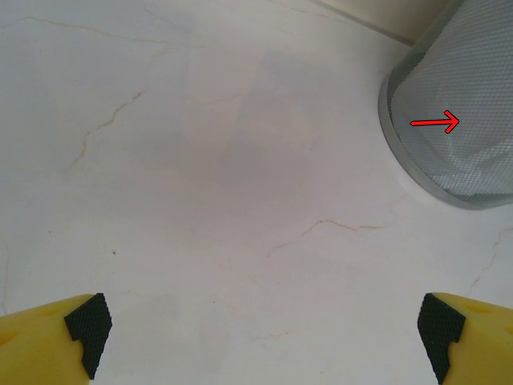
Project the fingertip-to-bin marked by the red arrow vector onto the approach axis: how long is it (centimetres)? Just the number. 21.5
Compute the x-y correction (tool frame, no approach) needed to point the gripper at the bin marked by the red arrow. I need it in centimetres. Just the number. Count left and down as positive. (-17.8, -0.8)
